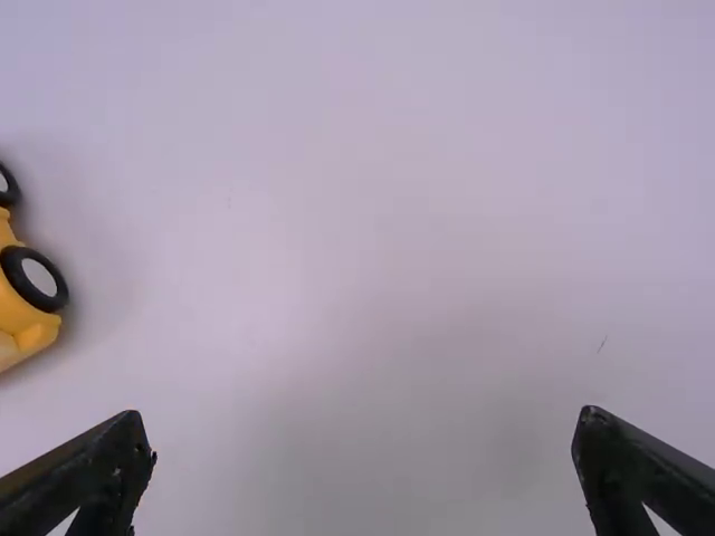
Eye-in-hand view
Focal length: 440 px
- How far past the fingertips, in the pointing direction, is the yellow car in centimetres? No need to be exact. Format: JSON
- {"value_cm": 6}
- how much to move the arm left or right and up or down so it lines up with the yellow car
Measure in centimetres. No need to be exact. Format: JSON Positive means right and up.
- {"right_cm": -11, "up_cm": 0}
